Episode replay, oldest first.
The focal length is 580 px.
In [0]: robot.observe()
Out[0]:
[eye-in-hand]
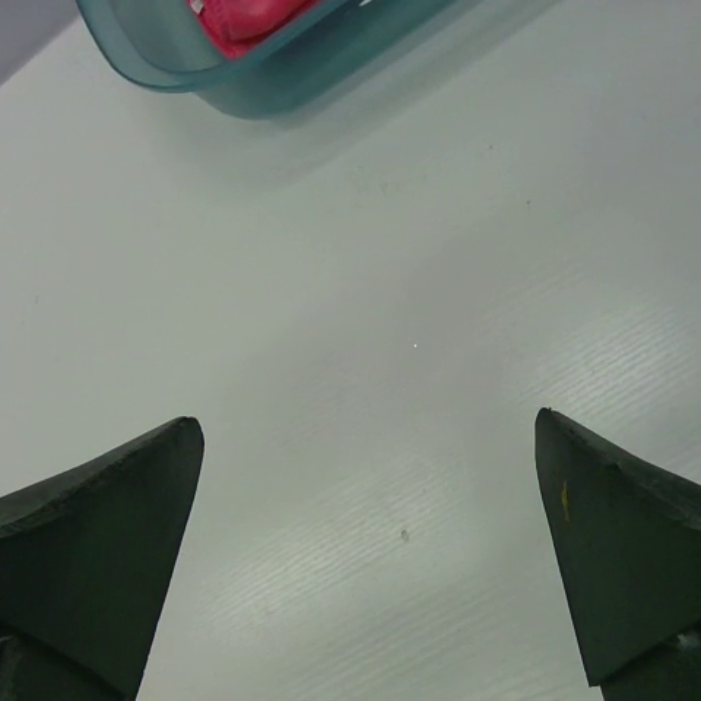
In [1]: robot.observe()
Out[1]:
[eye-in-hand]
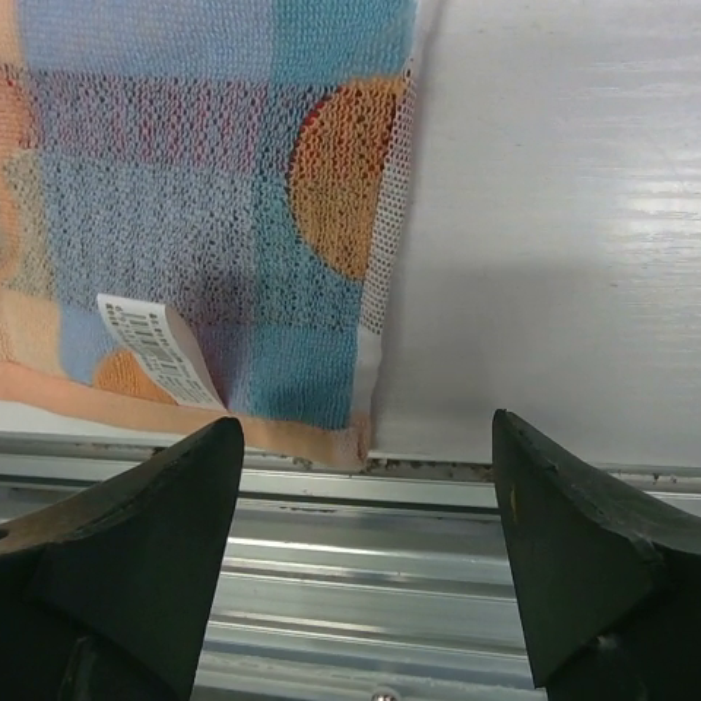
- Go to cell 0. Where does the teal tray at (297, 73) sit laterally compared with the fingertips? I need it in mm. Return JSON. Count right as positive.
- {"right_mm": -50}
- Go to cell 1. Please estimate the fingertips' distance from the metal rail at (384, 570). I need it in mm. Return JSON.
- {"value_mm": 61}
